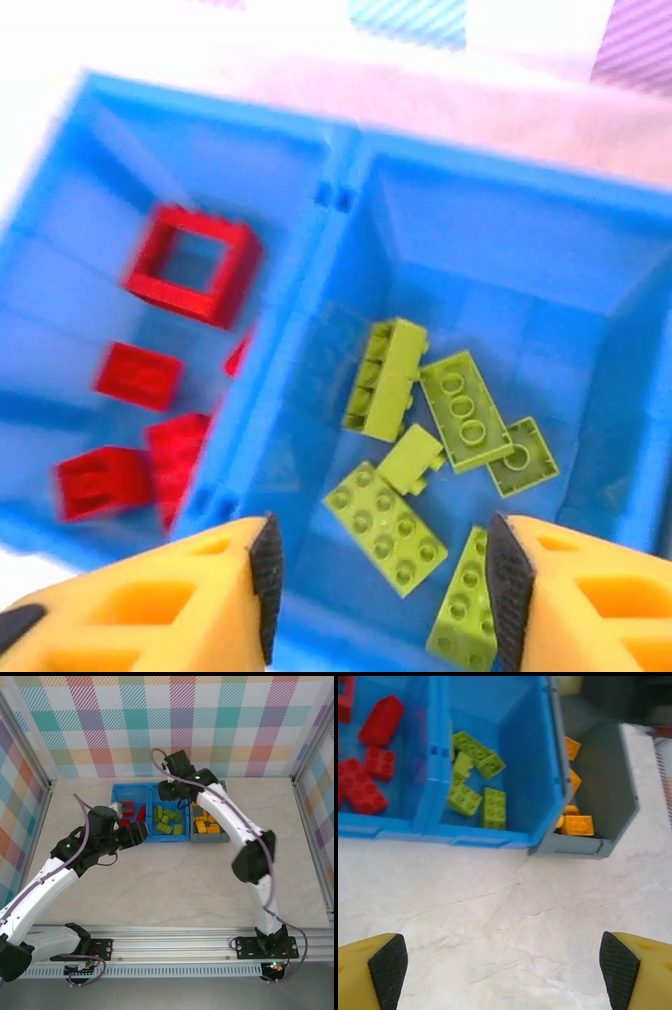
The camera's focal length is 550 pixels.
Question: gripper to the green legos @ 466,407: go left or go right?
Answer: right

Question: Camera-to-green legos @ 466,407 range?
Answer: 0.293 m

